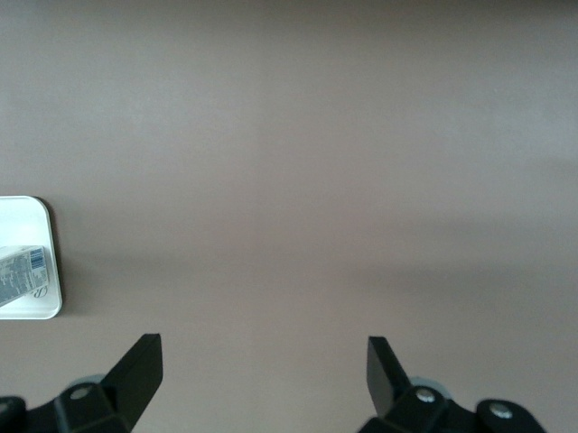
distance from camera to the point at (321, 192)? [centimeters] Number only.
56
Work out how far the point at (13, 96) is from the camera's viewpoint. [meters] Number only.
0.55
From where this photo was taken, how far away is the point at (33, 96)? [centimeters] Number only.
55
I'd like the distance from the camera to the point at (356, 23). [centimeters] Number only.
51
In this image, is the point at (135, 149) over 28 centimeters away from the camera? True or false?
True.
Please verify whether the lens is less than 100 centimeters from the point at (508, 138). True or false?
True.
